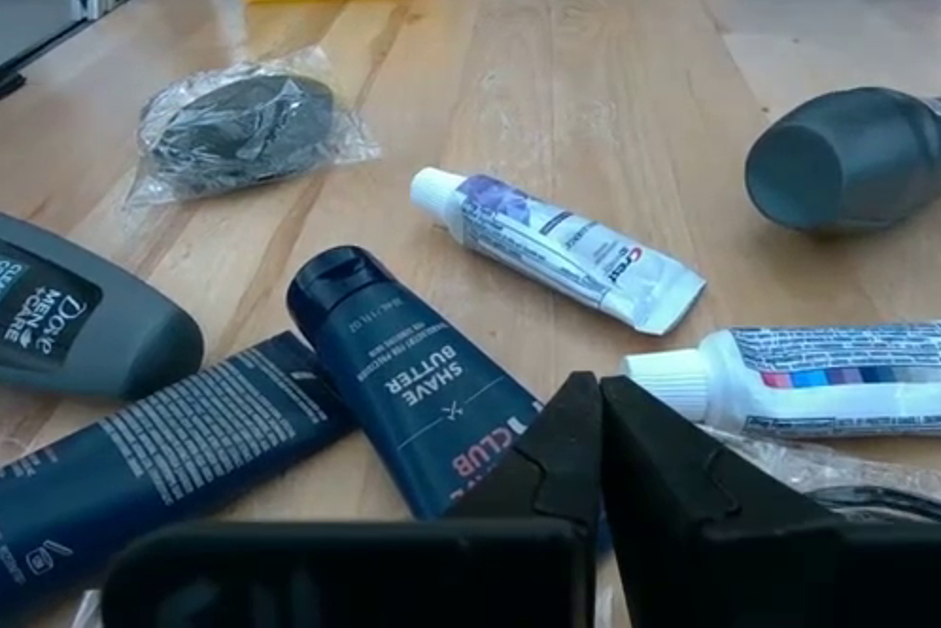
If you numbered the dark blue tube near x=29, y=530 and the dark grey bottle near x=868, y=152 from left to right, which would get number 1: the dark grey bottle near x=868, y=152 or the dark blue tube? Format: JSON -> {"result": "the dark blue tube"}
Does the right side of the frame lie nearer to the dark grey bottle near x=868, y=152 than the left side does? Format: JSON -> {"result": "yes"}
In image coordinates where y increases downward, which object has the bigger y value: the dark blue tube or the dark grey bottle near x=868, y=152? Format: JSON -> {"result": "the dark blue tube"}
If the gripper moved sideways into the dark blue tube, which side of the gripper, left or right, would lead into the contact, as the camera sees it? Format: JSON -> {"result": "left"}
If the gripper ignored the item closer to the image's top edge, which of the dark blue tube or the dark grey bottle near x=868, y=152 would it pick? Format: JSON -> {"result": "the dark blue tube"}
